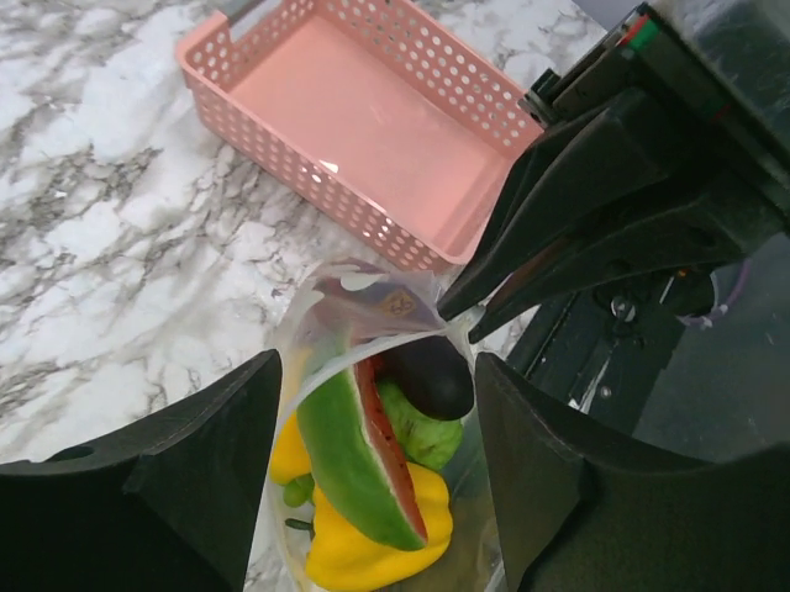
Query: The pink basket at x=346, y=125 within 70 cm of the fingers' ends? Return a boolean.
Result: true
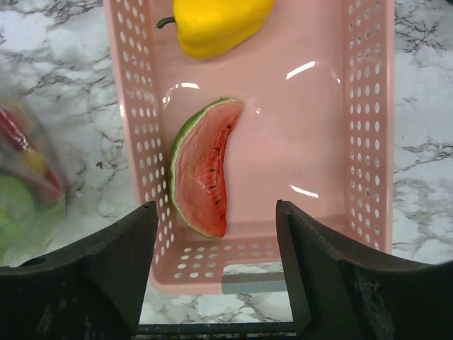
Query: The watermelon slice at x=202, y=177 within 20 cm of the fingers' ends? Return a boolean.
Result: true
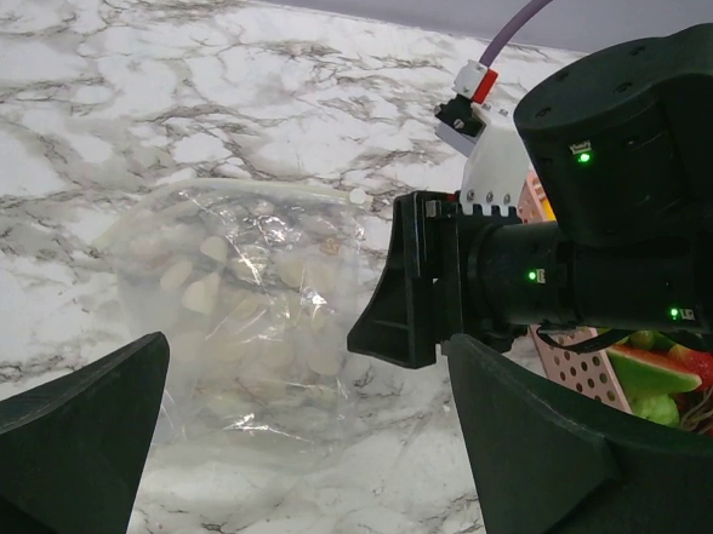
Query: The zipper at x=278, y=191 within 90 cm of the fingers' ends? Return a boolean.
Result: true
